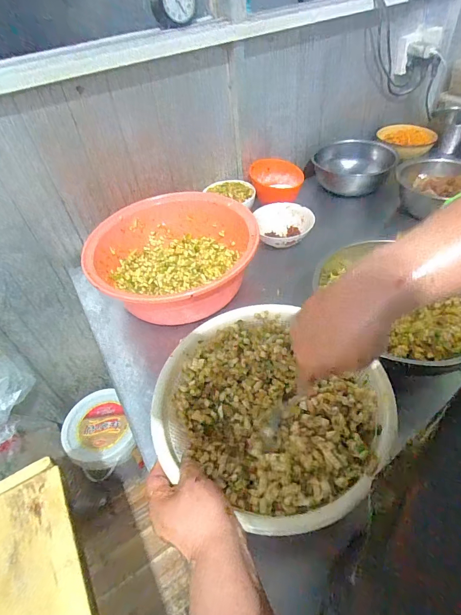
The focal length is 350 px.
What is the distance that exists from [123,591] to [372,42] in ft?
5.21

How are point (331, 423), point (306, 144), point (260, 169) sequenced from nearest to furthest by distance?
point (331, 423)
point (260, 169)
point (306, 144)

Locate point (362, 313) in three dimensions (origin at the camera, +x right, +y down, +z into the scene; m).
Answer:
(0.099, 0.005, 0.264)

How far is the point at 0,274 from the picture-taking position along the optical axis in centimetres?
79.9

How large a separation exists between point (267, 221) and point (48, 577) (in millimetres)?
768

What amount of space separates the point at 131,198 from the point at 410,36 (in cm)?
94.5

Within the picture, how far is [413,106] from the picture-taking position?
1170 millimetres

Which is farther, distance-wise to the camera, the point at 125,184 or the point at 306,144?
the point at 306,144

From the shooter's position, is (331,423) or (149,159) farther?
(149,159)

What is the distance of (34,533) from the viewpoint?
1.690 ft

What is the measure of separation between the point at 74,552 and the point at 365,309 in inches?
20.84

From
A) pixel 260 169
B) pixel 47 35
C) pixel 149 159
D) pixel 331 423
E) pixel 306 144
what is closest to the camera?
pixel 331 423

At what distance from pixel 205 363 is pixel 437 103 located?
4.200 ft

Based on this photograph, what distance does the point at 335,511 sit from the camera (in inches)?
13.05

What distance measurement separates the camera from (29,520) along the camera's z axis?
0.53m

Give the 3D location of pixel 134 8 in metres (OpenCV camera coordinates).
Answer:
(-0.175, -0.544, 0.640)

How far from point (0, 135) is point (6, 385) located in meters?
0.62

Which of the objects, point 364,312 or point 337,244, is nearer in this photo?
point 364,312

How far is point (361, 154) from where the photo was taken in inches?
40.81

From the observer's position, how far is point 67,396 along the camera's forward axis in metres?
1.10

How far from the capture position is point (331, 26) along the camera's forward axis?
84.2cm

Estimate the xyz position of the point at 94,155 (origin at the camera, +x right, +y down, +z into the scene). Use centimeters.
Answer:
(-29.2, -32.7, 75.6)

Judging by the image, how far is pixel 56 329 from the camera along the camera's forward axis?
0.95m
